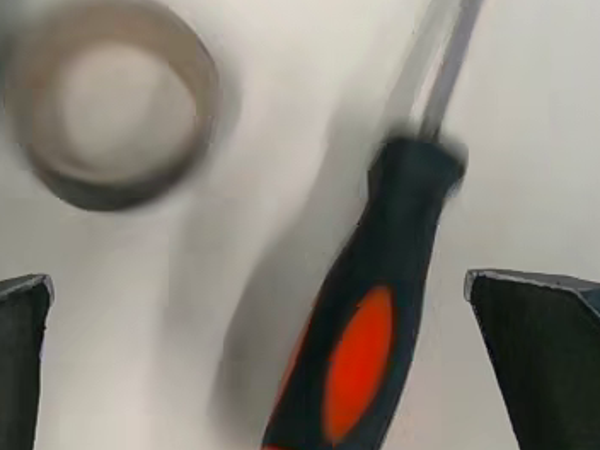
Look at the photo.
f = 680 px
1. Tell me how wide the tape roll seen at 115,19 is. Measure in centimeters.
I'd estimate 5.3 cm.
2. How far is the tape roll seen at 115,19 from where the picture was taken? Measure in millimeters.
Approximately 171 mm.
